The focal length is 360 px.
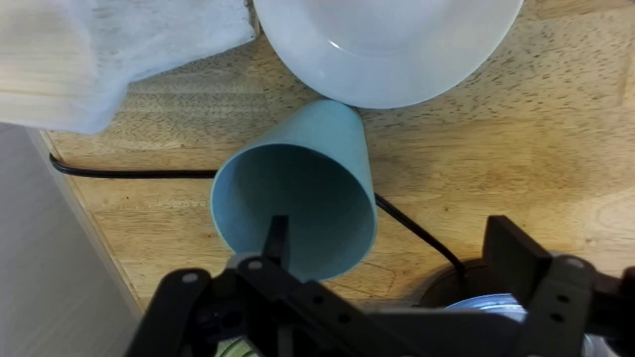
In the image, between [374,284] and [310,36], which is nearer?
[310,36]

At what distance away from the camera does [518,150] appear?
10.66 inches

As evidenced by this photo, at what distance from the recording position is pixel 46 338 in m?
0.649

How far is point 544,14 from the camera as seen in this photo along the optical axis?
22.5cm

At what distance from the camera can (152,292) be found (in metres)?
0.445

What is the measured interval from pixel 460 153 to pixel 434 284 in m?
0.128

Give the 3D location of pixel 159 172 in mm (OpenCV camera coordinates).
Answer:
(-152, -8, 345)

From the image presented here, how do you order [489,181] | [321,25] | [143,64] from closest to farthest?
[143,64]
[321,25]
[489,181]

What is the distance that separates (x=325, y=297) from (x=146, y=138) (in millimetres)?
294

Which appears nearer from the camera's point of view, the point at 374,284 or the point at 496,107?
the point at 496,107

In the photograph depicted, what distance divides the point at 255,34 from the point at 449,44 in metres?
0.129

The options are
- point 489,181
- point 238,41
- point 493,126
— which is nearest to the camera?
point 238,41

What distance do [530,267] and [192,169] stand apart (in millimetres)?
287

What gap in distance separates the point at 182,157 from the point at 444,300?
26.2cm

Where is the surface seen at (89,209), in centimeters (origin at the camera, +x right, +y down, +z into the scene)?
(-24.8, 3.0, 39.1)

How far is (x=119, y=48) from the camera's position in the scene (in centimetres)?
13.1

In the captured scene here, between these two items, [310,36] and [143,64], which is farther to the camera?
[310,36]

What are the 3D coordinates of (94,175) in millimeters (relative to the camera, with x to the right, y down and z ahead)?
(-223, -6, 359)

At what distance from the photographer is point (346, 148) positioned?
0.576 feet

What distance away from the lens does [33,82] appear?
4.65 inches

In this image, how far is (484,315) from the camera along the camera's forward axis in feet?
0.310

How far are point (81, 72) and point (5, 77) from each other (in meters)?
0.023

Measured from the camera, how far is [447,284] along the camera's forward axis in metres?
0.319
